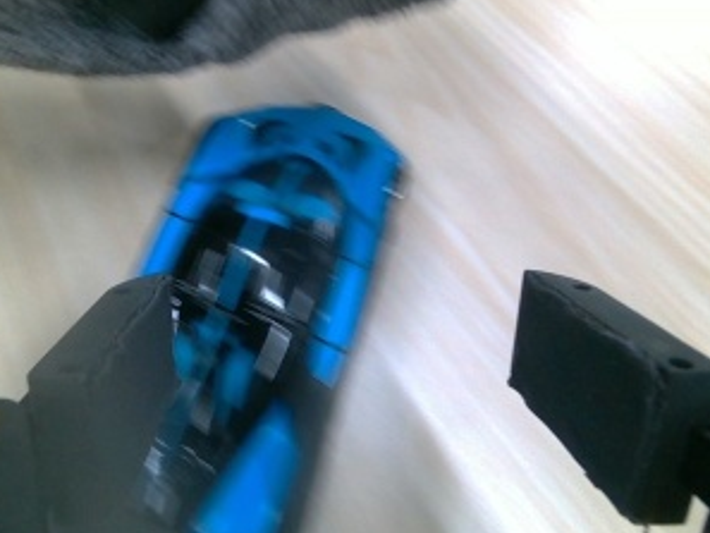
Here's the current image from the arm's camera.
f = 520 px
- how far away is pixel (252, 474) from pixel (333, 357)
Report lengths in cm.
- 3 cm
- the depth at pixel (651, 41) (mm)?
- 232 mm
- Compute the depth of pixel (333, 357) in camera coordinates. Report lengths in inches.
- 5 in
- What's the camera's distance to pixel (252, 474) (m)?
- 0.11 m
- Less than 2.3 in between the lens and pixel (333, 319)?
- no
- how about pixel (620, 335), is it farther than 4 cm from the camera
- yes
